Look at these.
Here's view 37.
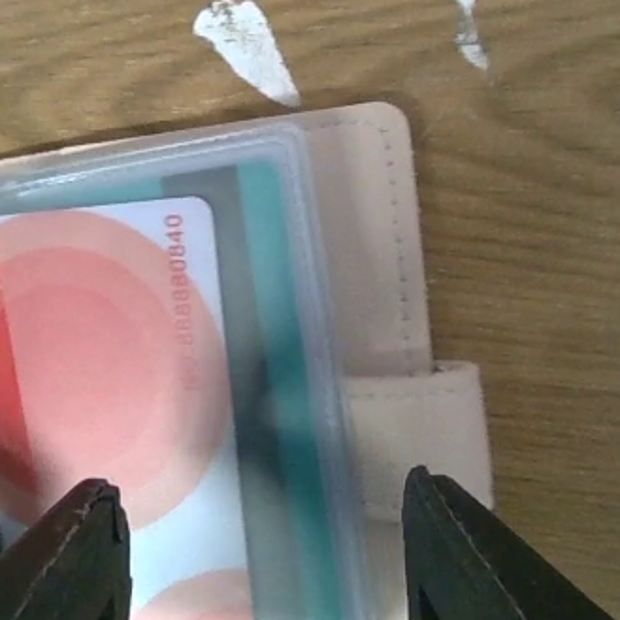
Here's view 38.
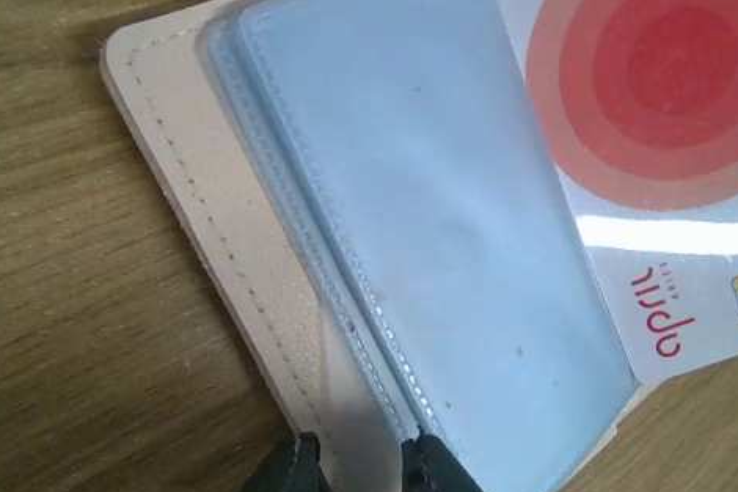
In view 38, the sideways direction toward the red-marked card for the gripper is right.
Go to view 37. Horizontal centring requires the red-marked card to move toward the right.
